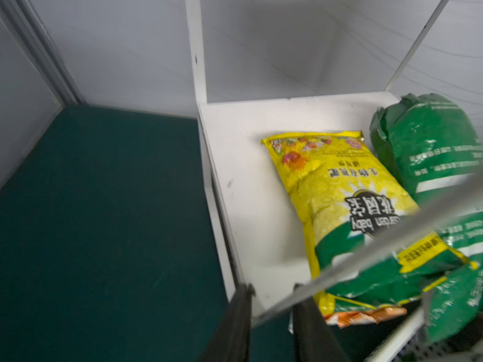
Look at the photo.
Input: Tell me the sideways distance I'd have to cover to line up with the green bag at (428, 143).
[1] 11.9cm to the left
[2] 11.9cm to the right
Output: [2]
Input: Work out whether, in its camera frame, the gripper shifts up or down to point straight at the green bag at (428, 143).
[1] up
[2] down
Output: [1]
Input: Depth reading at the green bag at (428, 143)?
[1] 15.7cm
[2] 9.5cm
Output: [1]
